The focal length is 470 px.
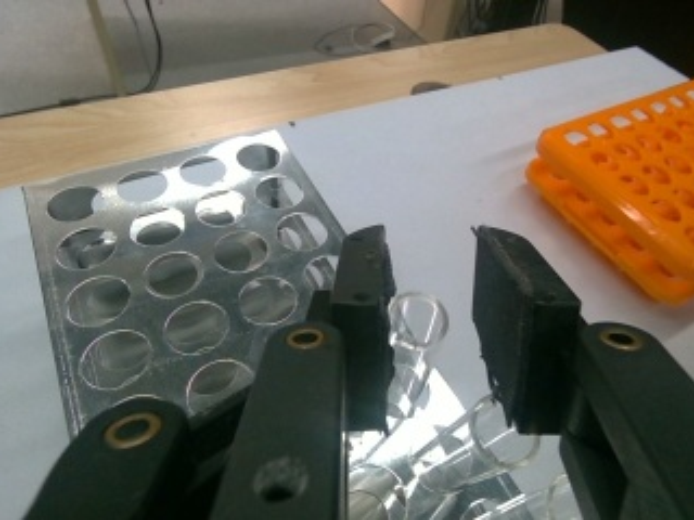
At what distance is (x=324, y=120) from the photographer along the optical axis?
1.144ft

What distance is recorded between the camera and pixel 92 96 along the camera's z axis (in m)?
1.49

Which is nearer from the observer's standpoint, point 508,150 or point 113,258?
point 113,258

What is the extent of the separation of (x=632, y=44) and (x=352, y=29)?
1145mm

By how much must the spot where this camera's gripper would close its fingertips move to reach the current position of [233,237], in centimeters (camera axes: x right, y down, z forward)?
(-6.0, -1.0, 6.4)

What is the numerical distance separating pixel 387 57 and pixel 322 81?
0.08 m

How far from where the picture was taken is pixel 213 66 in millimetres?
1665

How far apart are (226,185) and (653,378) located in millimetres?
165

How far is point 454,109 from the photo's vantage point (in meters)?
0.37

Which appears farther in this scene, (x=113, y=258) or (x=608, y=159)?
(x=608, y=159)

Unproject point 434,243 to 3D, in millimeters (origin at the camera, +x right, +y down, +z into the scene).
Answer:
(53, -10, 280)

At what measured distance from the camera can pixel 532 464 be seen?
20.1cm

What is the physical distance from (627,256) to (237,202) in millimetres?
215

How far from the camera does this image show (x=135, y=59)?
5.281ft

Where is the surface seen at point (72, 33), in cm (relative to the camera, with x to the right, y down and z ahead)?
(-95.6, -79.5, 171.7)

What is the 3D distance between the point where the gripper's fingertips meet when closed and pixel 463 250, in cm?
17.6

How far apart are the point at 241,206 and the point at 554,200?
0.660 ft

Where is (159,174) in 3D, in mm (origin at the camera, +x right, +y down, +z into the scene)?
(-74, -34, 193)

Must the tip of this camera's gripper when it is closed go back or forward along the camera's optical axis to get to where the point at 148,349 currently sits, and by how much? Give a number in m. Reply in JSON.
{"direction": "forward", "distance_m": 0.034}

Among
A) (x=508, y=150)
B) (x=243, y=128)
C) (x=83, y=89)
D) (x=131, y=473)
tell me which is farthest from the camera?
(x=83, y=89)

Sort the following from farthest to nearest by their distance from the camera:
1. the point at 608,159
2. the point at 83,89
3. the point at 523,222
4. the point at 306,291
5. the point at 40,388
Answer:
the point at 83,89, the point at 523,222, the point at 608,159, the point at 40,388, the point at 306,291

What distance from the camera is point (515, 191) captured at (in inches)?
12.40

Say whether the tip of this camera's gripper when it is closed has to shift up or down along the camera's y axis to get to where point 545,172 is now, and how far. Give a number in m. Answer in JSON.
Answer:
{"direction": "up", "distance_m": 0.059}

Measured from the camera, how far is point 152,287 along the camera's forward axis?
6.25 inches

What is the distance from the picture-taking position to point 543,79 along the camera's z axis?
41.6 centimetres

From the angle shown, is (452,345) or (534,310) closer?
(534,310)

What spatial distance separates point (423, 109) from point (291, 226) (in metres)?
0.23
